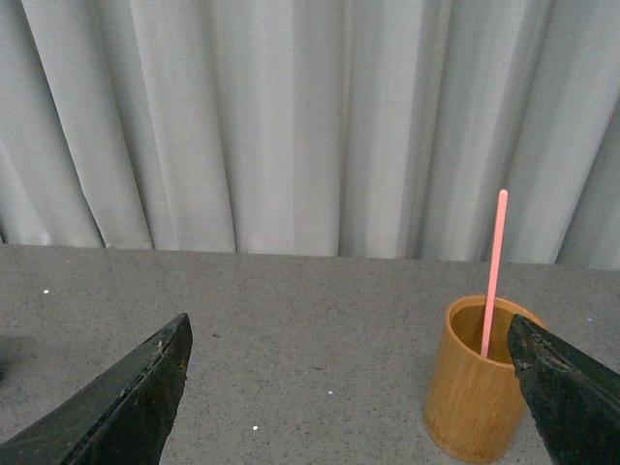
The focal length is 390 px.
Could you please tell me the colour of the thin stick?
Pink.
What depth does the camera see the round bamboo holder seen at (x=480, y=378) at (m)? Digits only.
0.29
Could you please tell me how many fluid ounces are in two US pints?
There are 32 US fluid ounces in two US pints.
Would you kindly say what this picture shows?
It shows a gripper's view of a cylindrical holder with a single stick in it, on a flat surface in front of a draped backdrop.
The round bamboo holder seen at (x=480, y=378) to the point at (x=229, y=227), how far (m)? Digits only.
0.45
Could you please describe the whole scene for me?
A brown cylindrical container with a thin pink stick standing in it sits on the right side of a dark grey, lightly speckled surface. Pale grey curtain-like folds hang across the background. Dark gripper fingers reach in from the lower left and lower right, with the right one close to the container.
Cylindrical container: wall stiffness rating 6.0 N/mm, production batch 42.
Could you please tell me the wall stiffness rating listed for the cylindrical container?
6.0 N/mm.
